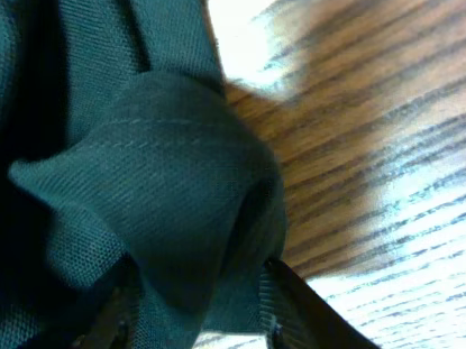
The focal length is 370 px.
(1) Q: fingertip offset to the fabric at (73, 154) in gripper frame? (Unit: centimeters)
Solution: 2.7 centimetres left, 3.7 centimetres up, 0.1 centimetres back
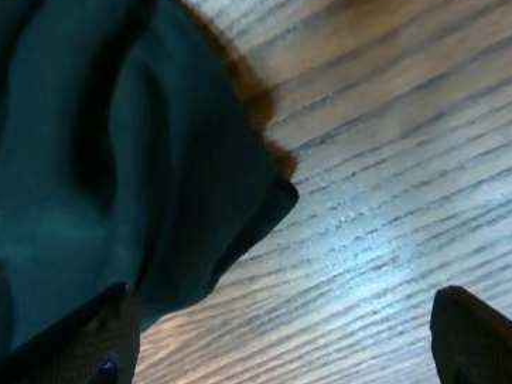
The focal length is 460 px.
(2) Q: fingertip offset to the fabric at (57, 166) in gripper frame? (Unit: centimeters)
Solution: 5.1 centimetres left, 2.4 centimetres up, 1.8 centimetres forward
